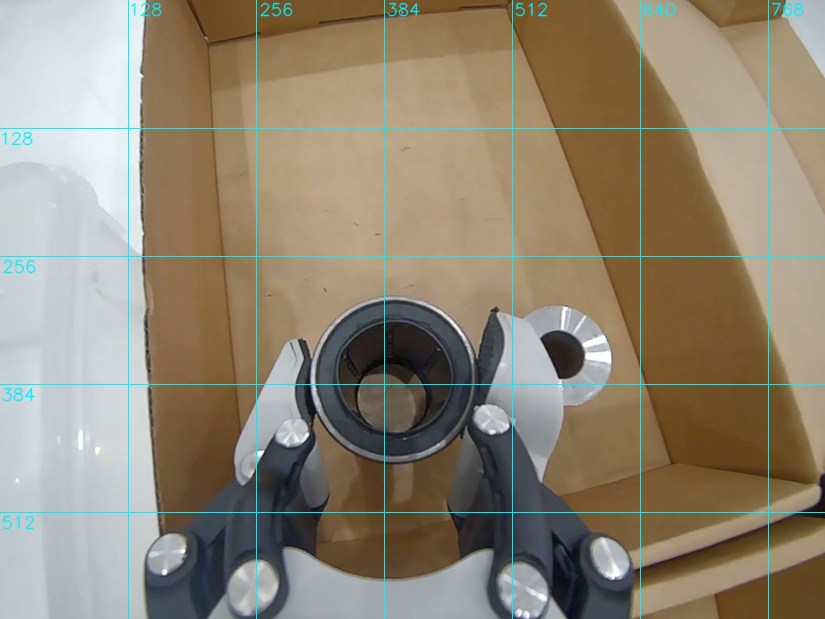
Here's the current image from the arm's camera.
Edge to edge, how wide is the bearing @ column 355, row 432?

It's about 4.8 cm across.

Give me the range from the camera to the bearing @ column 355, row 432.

Its depth is about 10.3 cm.

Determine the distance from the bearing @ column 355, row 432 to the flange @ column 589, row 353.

Approximately 9.1 cm.

